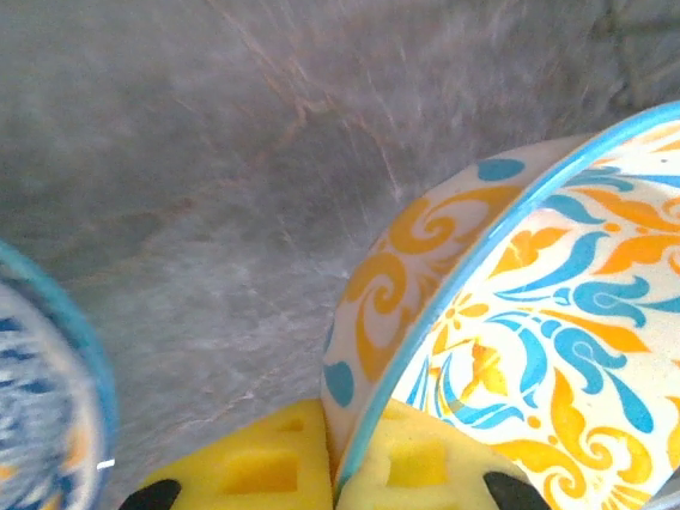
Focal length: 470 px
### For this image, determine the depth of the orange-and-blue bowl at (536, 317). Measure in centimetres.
It's about 14.2 cm away.

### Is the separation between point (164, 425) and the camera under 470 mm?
Yes.

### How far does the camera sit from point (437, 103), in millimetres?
The camera is 195 mm from point (437, 103).

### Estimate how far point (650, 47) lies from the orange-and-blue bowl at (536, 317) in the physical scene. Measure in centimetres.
Around 16.8 cm, point to point.

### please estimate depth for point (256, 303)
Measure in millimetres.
Estimated at 194 mm.

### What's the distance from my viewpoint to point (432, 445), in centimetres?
Its depth is about 7.1 cm.

